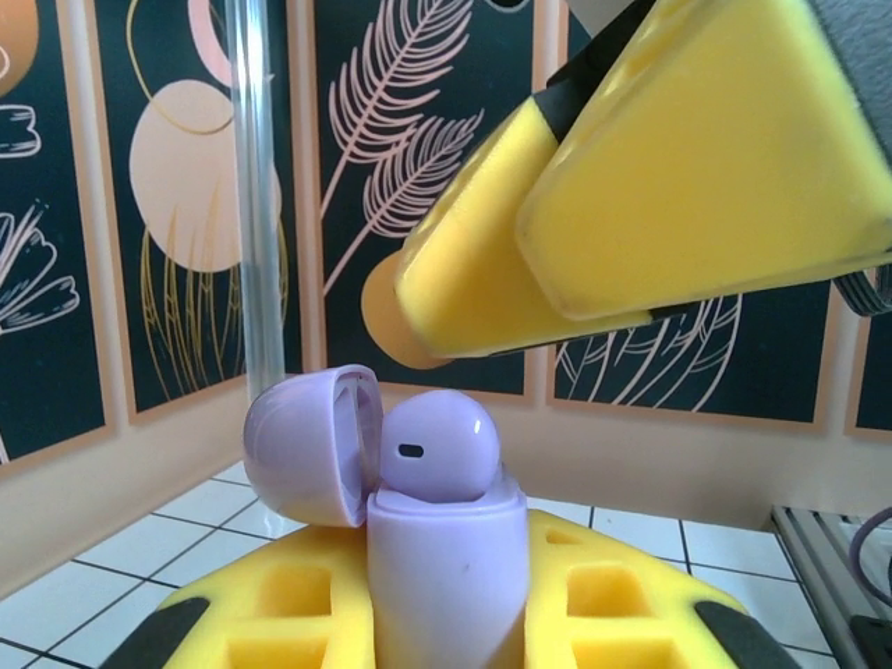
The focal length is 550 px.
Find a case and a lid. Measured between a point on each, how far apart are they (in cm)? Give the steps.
Case: at (439, 558), depth ≈ 6.0 cm
Lid: at (314, 439), depth ≈ 6.9 cm
Offset in the image plane ≈ 1.9 cm
Depth offset = 6.9 − 6.0 = 0.9 cm
Total distance = √(offset in the image plane² + depth offset²) = √(1.9² + 0.9²) = 2.1 cm
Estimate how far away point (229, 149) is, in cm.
78.9
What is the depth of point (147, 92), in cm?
64.9
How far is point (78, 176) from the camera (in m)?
0.577
